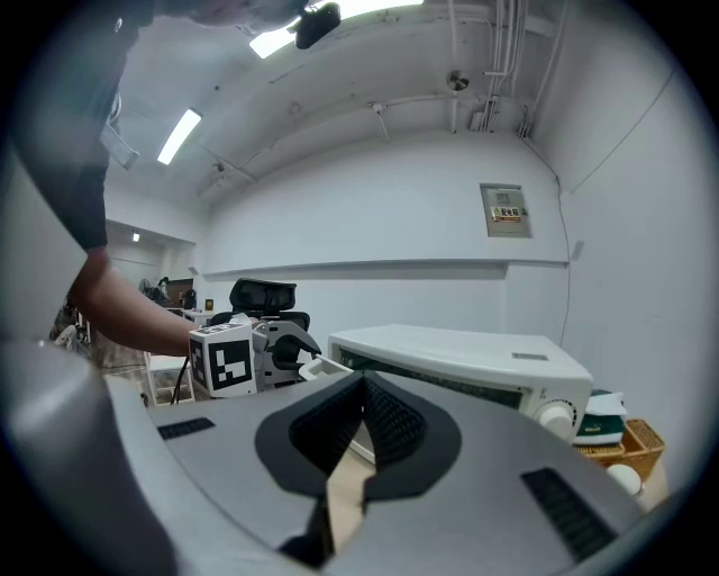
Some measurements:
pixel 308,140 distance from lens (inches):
66.0
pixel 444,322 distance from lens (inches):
56.5
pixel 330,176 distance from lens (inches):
70.7
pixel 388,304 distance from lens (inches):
63.2
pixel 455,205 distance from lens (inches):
53.4
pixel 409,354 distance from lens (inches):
8.9
